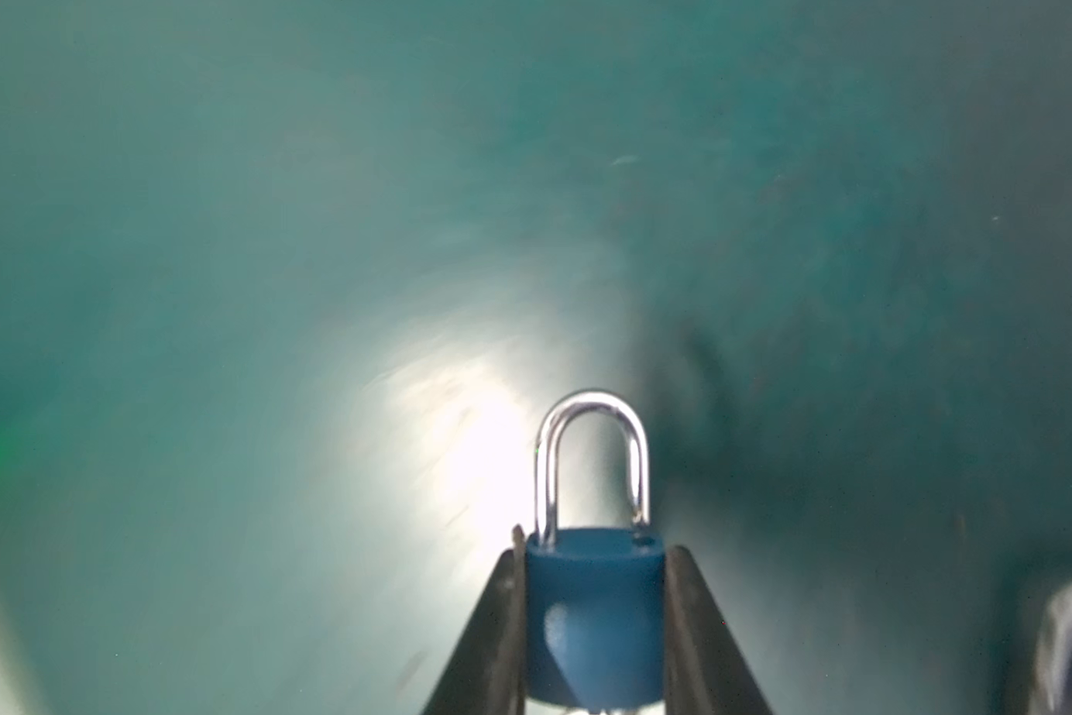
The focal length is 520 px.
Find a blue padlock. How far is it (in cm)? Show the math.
Position in the image: (592, 566)
Edge pixels: (526, 551), (664, 551)
Size in the image = 664 - 526 = 138 px
Physical size ≈ 2.3 cm
Depth = focal length × physical size / size in the image = 520 × 2.3 / 138 = 8.7 cm
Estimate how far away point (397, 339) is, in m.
0.143
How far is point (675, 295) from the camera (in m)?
0.130
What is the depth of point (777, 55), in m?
0.127
